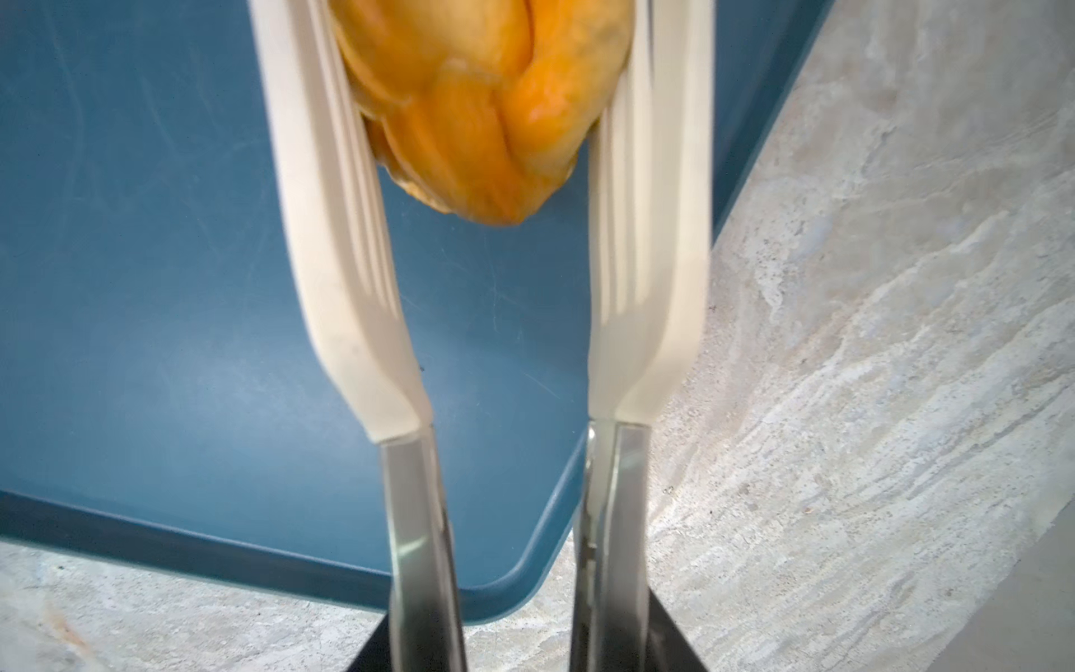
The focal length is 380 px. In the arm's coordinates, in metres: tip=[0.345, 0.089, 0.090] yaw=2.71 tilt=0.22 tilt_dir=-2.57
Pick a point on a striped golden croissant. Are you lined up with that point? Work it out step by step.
Striped golden croissant: at (483, 82)
Going straight down, the gripper lands at: (494, 439)
Gap right in the picture ≈ -0.005 m
Gap up in the picture ≈ 0.104 m
Picture right, in the arm's axes = (cos(yaw), sin(yaw)) = (cos(2.71), sin(2.71)) = (-0.908, 0.418)
Picture up, in the arm's axes = (-sin(yaw), cos(yaw)) = (-0.418, -0.908)
Move = gap right × picture right + gap up × picture up = -0.005 × (-0.908, 0.418) + 0.104 × (-0.418, -0.908) = (-0.039, -0.097) m
Target = tip + move = (0.345, 0.089) + (-0.039, -0.097) = (0.306, -0.008) m
Length of the move = √((-0.039)² + (-0.097)²) = 0.105 m
Lined up (within 0.02 m)? 0.105 ≥ 0.02, so no
